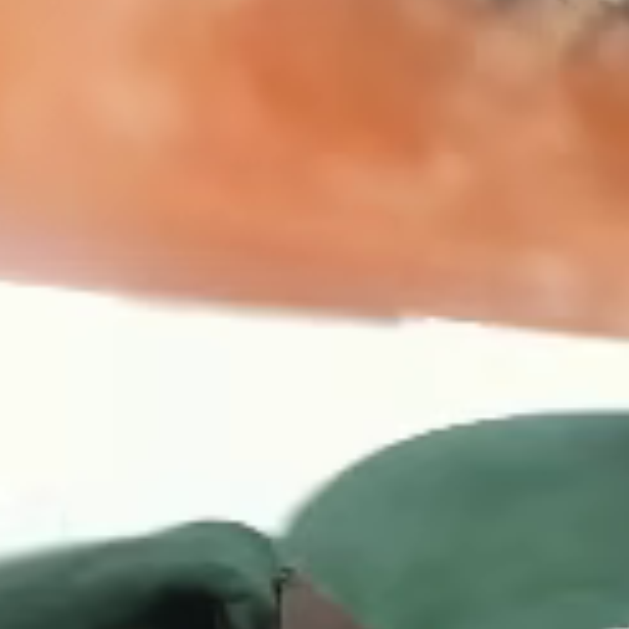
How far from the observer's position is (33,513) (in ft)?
2.357

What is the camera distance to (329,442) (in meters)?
0.920

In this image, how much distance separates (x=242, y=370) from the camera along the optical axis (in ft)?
2.994

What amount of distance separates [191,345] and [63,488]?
0.185 m

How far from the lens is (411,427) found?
0.995m

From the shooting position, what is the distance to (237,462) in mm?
847

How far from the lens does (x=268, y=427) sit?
2.919ft

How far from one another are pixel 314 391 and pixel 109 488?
0.228m

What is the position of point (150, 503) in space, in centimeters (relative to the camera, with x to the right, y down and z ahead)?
(-10.5, 12.1, 77.7)

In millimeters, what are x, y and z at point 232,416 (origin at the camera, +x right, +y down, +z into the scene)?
(-58, 73, 874)

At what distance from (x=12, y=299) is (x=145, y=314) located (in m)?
0.107

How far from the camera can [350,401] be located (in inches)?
37.99

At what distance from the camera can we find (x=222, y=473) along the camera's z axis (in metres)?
0.833

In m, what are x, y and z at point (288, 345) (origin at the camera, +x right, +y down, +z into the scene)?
(-0.020, 0.024, 0.964)

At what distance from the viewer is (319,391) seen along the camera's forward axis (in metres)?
0.951
